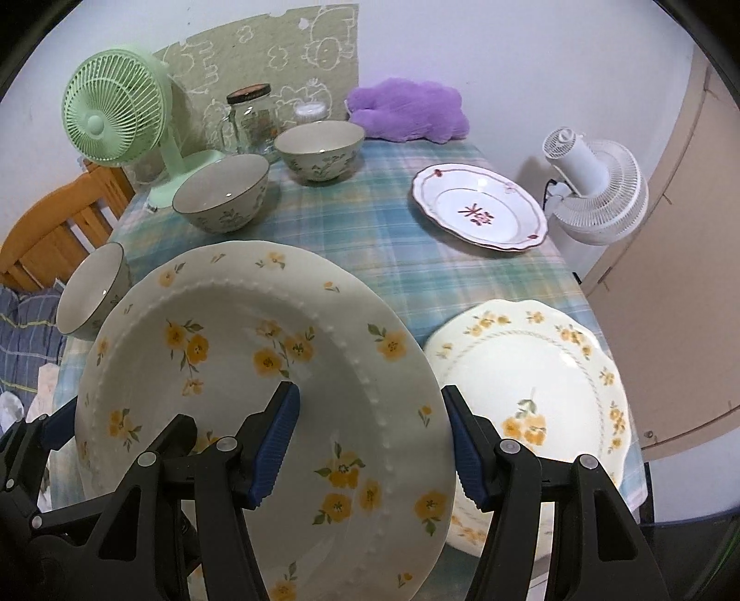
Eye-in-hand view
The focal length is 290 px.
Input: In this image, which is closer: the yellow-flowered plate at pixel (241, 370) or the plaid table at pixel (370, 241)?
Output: yellow-flowered plate
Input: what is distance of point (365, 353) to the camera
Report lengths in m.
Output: 0.106
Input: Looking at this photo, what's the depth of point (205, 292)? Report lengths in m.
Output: 0.121
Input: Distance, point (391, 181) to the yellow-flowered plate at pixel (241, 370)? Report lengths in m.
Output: 0.339
